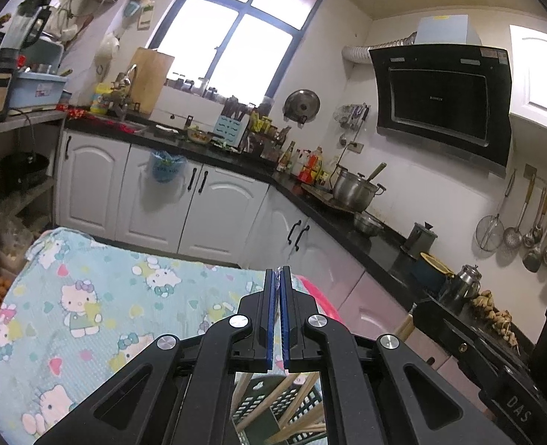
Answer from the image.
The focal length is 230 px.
greater camera distance (the spot at pixel (311,264), the spot at pixel (334,176)) = The spot at pixel (334,176).
the spot at pixel (297,353) z distance from camera = 64 mm.
the spot at pixel (334,176) → the spot at pixel (326,35) length = 1366 mm.
nearer item, the spot at pixel (123,107) vs the spot at pixel (331,224) = The spot at pixel (331,224).
lens-to-spot at pixel (326,35) distance = 1520 mm.
the spot at pixel (149,59) camera range = 1124 mm.
